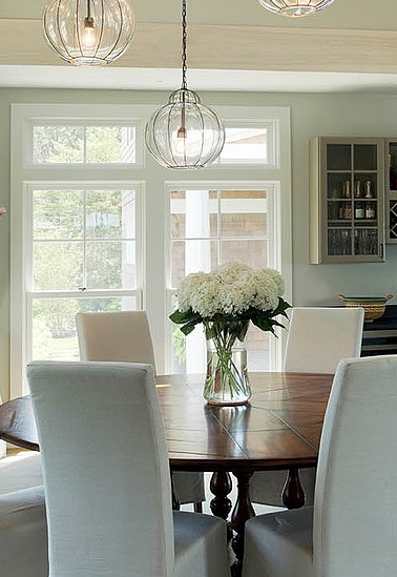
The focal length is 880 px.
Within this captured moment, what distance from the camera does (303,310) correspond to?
4662 millimetres

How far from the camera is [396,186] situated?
20.7 ft

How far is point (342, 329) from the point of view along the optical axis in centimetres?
456

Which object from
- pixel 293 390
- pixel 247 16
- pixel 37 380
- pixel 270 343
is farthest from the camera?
pixel 270 343

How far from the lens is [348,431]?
8.47 ft

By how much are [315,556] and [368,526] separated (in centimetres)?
19

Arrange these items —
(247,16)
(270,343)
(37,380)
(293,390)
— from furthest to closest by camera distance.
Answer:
(270,343) > (247,16) > (293,390) > (37,380)

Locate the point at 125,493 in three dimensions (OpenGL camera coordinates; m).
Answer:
(-0.21, -0.59, -2.58)

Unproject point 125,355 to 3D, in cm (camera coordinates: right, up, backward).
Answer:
(-38, -35, -464)

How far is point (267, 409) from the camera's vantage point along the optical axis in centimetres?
351

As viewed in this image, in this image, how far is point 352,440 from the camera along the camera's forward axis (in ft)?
8.51

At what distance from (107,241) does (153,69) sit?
145 cm

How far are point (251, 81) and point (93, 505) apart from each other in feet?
12.7

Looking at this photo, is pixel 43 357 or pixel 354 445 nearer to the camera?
pixel 354 445

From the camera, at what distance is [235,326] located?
3488 millimetres

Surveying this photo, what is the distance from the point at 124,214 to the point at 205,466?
3.85 m

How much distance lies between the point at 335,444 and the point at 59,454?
2.64ft

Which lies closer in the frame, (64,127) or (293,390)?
(293,390)

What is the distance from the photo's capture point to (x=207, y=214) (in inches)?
255

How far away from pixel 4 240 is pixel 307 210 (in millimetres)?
2175

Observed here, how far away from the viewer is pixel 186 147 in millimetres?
3880

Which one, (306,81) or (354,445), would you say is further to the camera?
(306,81)

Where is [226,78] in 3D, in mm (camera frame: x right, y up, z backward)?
(183, 1388, -5746)
